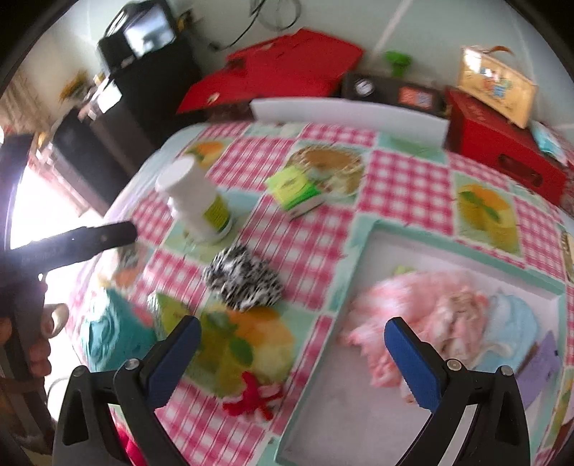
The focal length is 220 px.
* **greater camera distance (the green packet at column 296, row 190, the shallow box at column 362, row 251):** the green packet
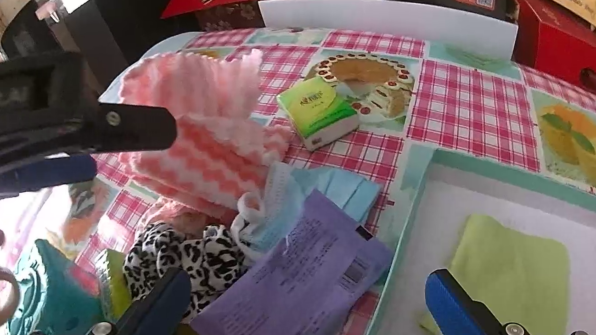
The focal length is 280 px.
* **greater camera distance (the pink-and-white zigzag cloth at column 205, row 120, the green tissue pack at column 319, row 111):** the green tissue pack
